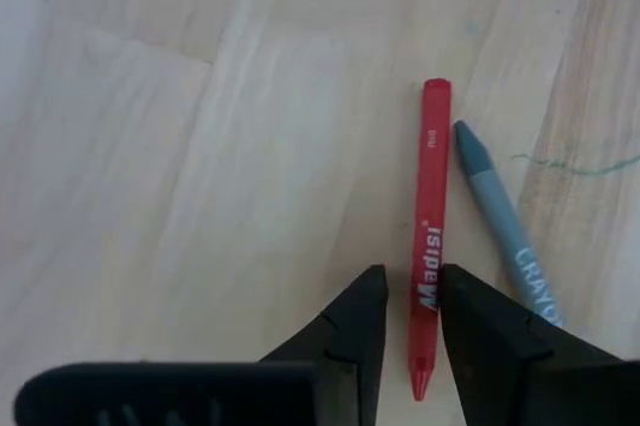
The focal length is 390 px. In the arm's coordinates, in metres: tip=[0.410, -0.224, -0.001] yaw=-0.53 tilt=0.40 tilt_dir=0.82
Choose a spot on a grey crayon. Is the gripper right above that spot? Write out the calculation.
Grey crayon: pixel (502, 228)
Where the gripper would land: (409, 287)
Offset right in the image ≈ 0.025 m
Offset up in the image ≈ 0.017 m
Image right, in the arm's axes = (cos(yaw), sin(yaw)) = (cos(-0.53), sin(-0.53)) = (0.863, -0.506)
Image up, in the arm's axes = (-sin(yaw), cos(yaw)) = (0.506, 0.863)
Move = offset right × image right + offset up × image up = 0.025 × (0.863, -0.506) + 0.017 × (0.506, 0.863) = (0.030, 0.002) m
Target = tip + move = (0.410, -0.224) + (0.030, 0.002) = (0.440, -0.222) m
Length of the move = √(0.030² + 0.002²) = 0.030 m
Lined up (within 0.02 m)? 0.030 ≥ 0.02, so no
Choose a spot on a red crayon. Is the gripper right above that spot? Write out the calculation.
Red crayon: pixel (432, 180)
Where the gripper would land: (409, 287)
Offset right in the image ≈ 0.005 m
Offset up in the image ≈ 0.029 m
Image right, in the arm's axes = (cos(yaw), sin(yaw)) = (cos(-0.53), sin(-0.53)) = (0.863, -0.506)
Image up, in the arm's axes = (-sin(yaw), cos(yaw)) = (0.506, 0.863)
Move = offset right × image right + offset up × image up = 0.005 × (0.863, -0.506) + 0.029 × (0.506, 0.863) = (0.019, 0.022) m
Target = tip + move = (0.410, -0.224) + (0.019, 0.022) = (0.429, -0.202) m
Length of the move = √(0.019² + 0.022²) = 0.029 m
Lined up (within 0.02 m)? 0.029 ≥ 0.02, so no
